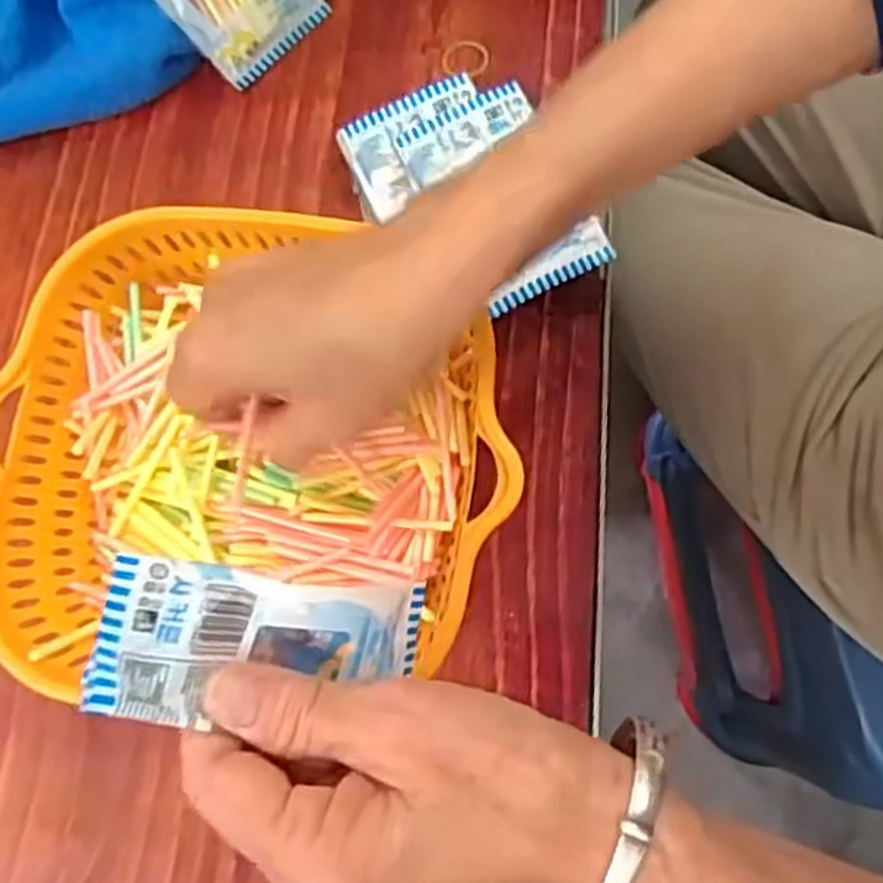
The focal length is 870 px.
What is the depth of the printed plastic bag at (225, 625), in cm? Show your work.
Endpoints: (93, 638), (412, 669)
Real size ≈ 9.6 cm
Size in pixels = √((412 − 93)² + (669 − 638)²) = 321 px
Depth = focal length × real size / size in pixels = 870 × 9.6 / 321 = 26.0 cm
